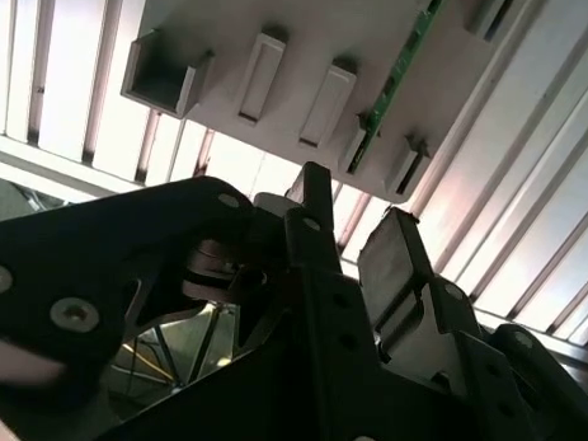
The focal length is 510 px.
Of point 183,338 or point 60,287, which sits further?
point 183,338

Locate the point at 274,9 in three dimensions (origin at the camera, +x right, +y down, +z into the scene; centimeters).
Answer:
(-1.1, -12.6, 30.5)

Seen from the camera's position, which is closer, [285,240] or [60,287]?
[60,287]

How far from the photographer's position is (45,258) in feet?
0.262

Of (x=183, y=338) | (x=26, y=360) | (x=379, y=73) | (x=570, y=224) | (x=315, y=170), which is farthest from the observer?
(x=183, y=338)

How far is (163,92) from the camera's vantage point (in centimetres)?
31.3

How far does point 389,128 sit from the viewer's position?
334 millimetres

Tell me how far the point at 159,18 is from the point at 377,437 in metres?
0.306

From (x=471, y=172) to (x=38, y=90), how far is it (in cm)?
30.8

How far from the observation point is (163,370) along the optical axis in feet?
5.099

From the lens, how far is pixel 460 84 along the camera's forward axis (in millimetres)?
317

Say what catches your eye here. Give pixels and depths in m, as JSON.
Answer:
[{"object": "grey holder tray", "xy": [299, 3], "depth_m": 0.302}]

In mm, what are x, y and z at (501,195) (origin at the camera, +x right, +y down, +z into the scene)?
(151, -18, 359)

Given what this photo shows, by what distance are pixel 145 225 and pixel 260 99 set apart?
0.242 meters

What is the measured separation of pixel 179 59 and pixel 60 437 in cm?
29.4

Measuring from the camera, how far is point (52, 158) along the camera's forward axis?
0.377 meters

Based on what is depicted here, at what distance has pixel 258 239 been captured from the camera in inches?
4.38

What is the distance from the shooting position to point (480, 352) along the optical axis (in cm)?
9.6
